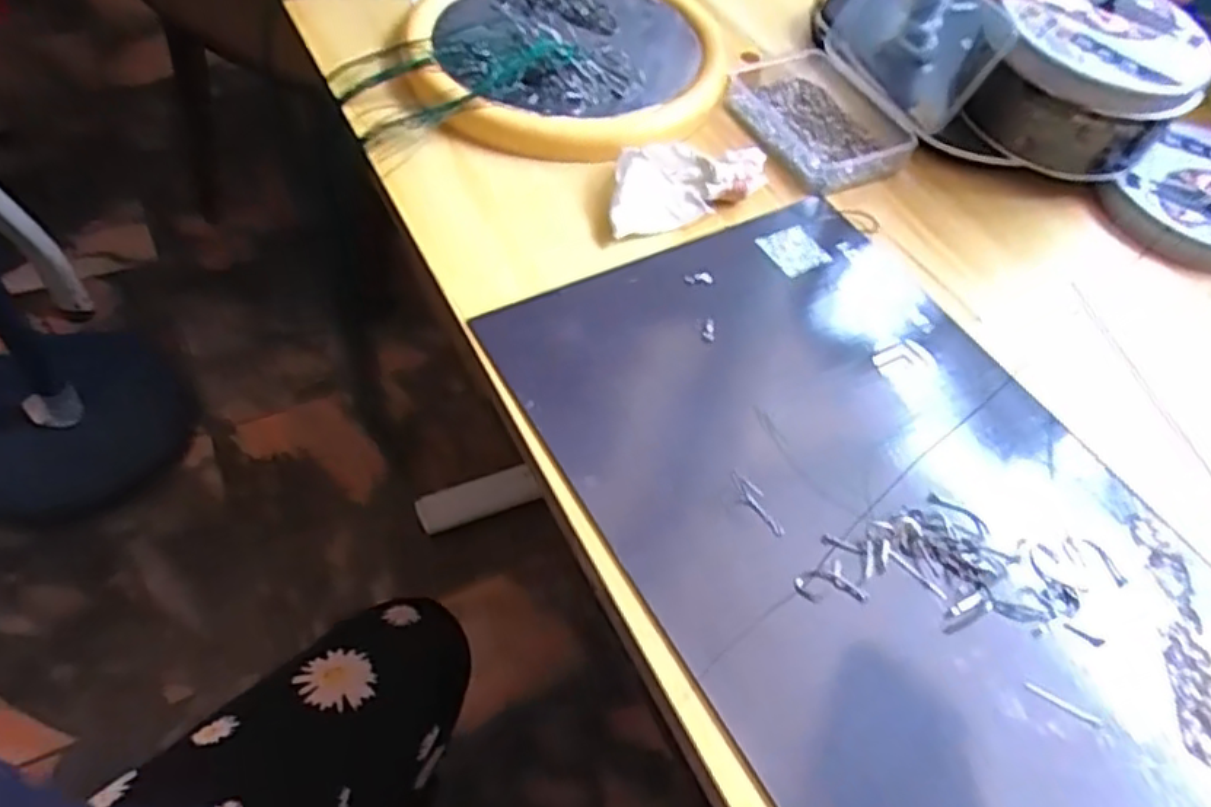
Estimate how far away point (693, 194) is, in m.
0.409
